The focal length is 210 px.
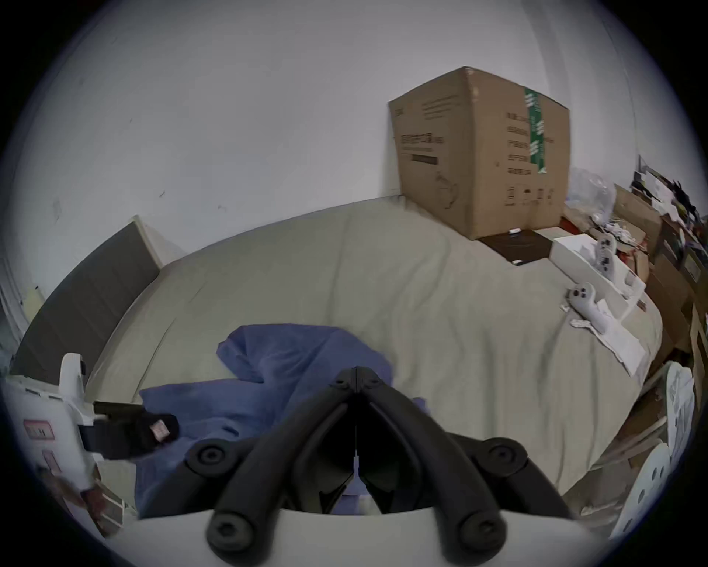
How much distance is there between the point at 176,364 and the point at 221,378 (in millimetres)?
164

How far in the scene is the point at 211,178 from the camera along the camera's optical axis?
0.795 metres

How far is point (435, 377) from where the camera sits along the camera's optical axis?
10.23 inches

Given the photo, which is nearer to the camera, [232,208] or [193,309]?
[193,309]

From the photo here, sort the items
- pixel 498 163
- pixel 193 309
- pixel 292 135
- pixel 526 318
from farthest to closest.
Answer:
1. pixel 292 135
2. pixel 193 309
3. pixel 498 163
4. pixel 526 318

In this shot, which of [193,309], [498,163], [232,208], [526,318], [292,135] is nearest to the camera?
[526,318]

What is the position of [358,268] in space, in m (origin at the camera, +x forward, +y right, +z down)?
(0.506, 0.011, -0.036)

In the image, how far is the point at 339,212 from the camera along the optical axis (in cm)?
90.6

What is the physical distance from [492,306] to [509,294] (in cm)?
6.2

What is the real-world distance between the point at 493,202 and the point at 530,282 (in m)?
0.263

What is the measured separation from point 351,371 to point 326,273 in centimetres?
42.3

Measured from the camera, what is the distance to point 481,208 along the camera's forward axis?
19.56 inches

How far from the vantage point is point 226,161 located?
77.0 cm

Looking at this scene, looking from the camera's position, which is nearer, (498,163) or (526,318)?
(526,318)

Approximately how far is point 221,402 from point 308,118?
1.057 m

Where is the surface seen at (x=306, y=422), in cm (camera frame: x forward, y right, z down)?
(6.3, -1.7, 4.9)

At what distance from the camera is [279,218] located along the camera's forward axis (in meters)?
0.996

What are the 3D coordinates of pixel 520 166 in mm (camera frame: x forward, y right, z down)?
(420, 487, -342)

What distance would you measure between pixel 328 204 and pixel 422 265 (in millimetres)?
703

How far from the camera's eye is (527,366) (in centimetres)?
22.9

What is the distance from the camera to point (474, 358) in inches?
10.52

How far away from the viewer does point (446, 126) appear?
465 mm

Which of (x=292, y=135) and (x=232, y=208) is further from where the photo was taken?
(x=232, y=208)
